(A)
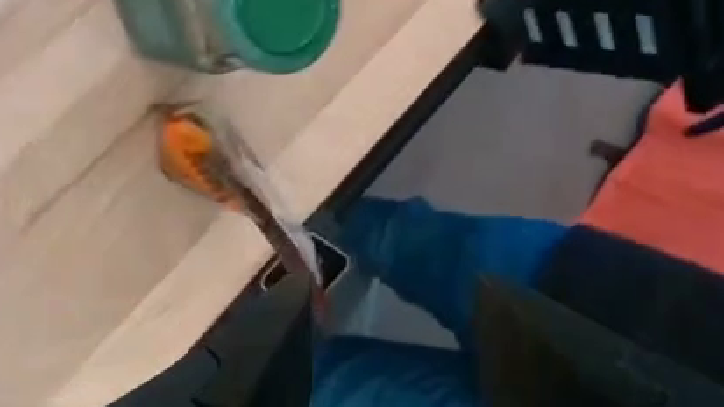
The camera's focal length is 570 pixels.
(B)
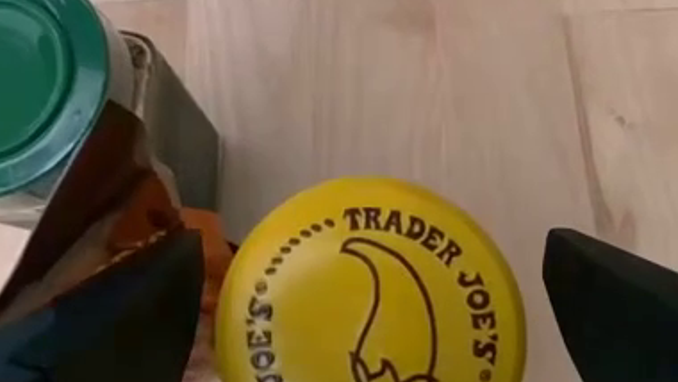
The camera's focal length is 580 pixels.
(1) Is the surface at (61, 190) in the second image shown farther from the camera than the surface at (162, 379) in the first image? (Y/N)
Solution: Y
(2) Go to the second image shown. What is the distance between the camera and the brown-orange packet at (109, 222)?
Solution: 10.0cm
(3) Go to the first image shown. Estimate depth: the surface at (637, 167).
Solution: 176.3cm
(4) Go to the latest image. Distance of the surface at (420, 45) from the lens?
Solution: 21.2cm
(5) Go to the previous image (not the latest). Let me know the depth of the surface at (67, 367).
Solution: 27.1cm
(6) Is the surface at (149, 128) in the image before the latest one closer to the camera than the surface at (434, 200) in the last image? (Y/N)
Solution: N
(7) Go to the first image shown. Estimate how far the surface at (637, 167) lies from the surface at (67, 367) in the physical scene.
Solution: 179.3cm
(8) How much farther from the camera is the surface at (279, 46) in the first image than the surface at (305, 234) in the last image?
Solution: 8.4cm
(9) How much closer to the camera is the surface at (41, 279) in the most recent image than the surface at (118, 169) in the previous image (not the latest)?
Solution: 17.3cm
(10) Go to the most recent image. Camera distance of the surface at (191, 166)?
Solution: 16.7cm
